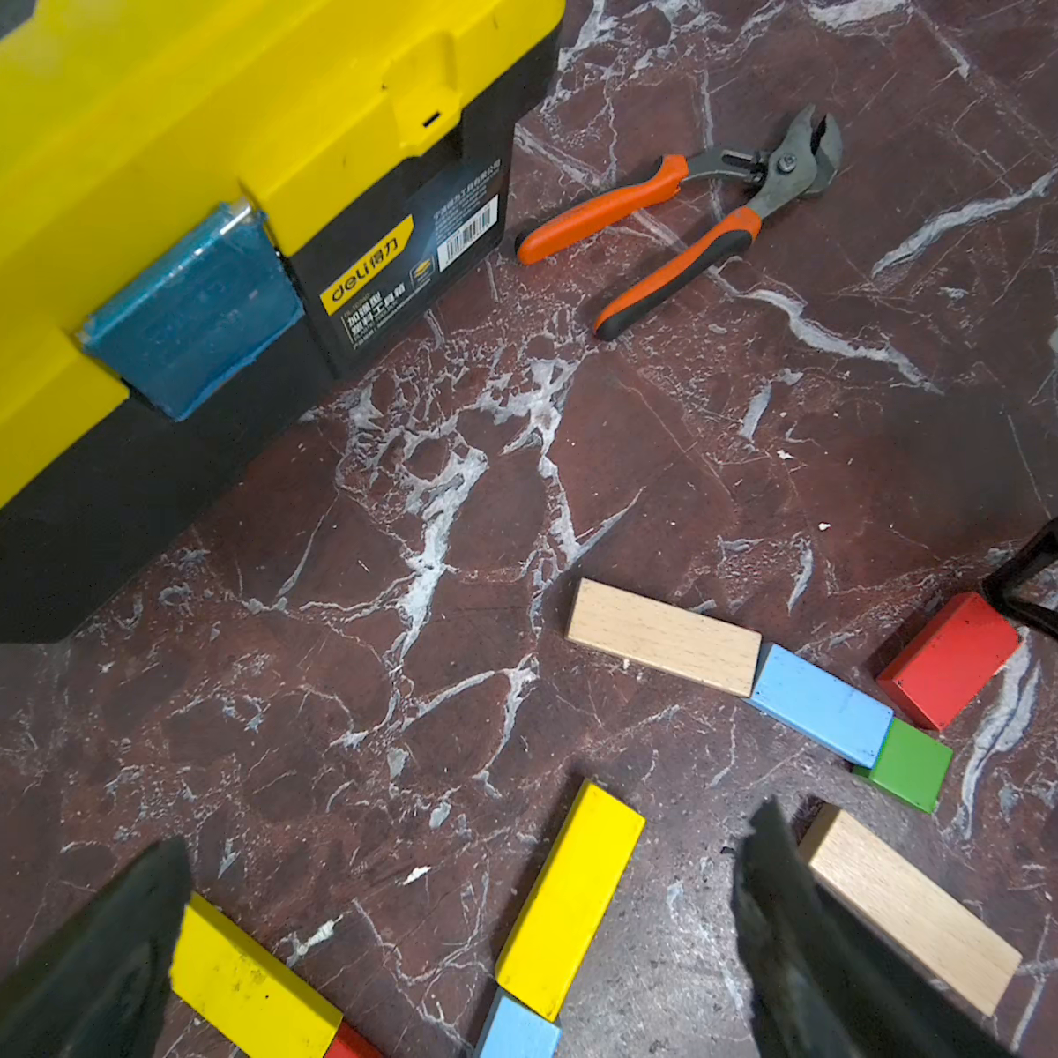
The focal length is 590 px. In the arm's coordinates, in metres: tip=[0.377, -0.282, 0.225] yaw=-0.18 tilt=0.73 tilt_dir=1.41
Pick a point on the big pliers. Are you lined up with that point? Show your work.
Big pliers: pixel (790, 174)
Where the gripper would land if lowered straight down: (466, 746)
Offset right in the image ≈ 0.189 m
Offset up in the image ≈ 0.294 m
Image right, in the arm's axes = (cos(yaw), sin(yaw)) = (cos(-0.18), sin(-0.18)) = (0.984, -0.179)
Image up, in the arm's axes = (-sin(yaw), cos(yaw)) = (0.179, 0.984)
Move = offset right × image right + offset up × image up = 0.189 × (0.984, -0.179) + 0.294 × (0.179, 0.984) = (0.239, 0.255) m
Target = tip + move = (0.377, -0.282) + (0.239, 0.255) = (0.616, -0.027) m
Distance to move = √(0.239² + 0.255²) = 0.349 m
Lined up (within 0.02 m)? 0.349 ≥ 0.02, so no
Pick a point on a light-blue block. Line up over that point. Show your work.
Light-blue block: pixel (802, 696)
Where the gripper would land if lowered straight down: (466, 746)
Offset right in the image ≈ 0.160 m
Offset up in the image ≈ 0.022 m
Image right, in the arm's axes = (cos(yaw), sin(yaw)) = (cos(-0.18), sin(-0.18)) = (0.984, -0.179)
Image up, in the arm's axes = (-sin(yaw), cos(yaw)) = (0.179, 0.984)
Move = offset right × image right + offset up × image up = 0.160 × (0.984, -0.179) + 0.022 × (0.179, 0.984) = (0.161, -0.007) m
Target = tip + move = (0.377, -0.282) + (0.161, -0.007) = (0.538, -0.289) m
Distance to move = √(0.161² + (-0.007)²) = 0.161 m
Already lined up (within 0.02 m)? 0.161 ≥ 0.02, so no
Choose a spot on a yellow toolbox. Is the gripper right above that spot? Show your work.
Yellow toolbox: pixel (14, 248)
Where the gripper would land if lowered straight down: (466, 746)
Offset right in the image ≈ -0.116 m
Offset up in the image ≈ 0.130 m
Image right, in the arm's axes = (cos(yaw), sin(yaw)) = (cos(-0.18), sin(-0.18)) = (0.984, -0.179)
Image up, in the arm's axes = (-sin(yaw), cos(yaw)) = (0.179, 0.984)
Move = offset right × image right + offset up × image up = -0.116 × (0.984, -0.179) + 0.130 × (0.179, 0.984) = (-0.091, 0.149) m
Target = tip + move = (0.377, -0.282) + (-0.091, 0.149) = (0.286, -0.133) m
Distance to move = √((-0.091)² + 0.149²) = 0.175 m
Lined up (within 0.02 m)? 0.175 ≥ 0.02, so no
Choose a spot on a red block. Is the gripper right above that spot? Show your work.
Red block: pixel (955, 655)
Where the gripper would land if lowered straight down: (466, 746)
Offset right in the image ≈ 0.234 m
Offset up in the image ≈ 0.038 m
Image right, in the arm's axes = (cos(yaw), sin(yaw)) = (cos(-0.18), sin(-0.18)) = (0.984, -0.179)
Image up, in the arm's axes = (-sin(yaw), cos(yaw)) = (0.179, 0.984)
Move = offset right × image right + offset up × image up = 0.234 × (0.984, -0.179) + 0.038 × (0.179, 0.984) = (0.237, -0.004) m
Target = tip + move = (0.377, -0.282) + (0.237, -0.004) = (0.614, -0.286) m
Distance to move = √(0.237² + (-0.004)²) = 0.237 m
Lined up (within 0.02 m)? 0.237 ≥ 0.02, so no
